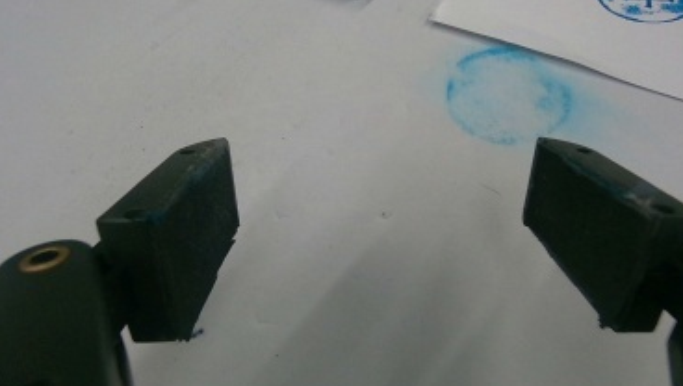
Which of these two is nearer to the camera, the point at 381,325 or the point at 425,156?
the point at 381,325

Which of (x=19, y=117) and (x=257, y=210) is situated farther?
(x=19, y=117)

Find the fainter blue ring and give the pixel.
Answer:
[509, 95]

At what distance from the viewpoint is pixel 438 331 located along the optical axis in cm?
11.4

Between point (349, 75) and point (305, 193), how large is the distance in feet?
0.19

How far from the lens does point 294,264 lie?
0.13 m

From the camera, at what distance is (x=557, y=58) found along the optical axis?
0.16 metres

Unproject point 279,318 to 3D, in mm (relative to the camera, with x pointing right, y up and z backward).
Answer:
(-19, -38, -124)

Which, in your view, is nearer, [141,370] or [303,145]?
[141,370]

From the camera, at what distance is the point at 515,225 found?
4.93 inches

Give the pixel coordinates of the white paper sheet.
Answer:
(561, 23)

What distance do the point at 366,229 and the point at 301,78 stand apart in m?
0.08

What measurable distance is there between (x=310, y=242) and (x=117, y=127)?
0.351 feet

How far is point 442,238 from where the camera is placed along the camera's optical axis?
127 mm

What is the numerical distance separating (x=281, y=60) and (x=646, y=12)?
15.6 cm

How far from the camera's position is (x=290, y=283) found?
0.13 metres

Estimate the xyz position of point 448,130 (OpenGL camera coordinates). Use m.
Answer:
(0.040, 0.023, -0.148)

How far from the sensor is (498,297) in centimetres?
11.5

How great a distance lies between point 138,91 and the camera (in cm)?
18.8
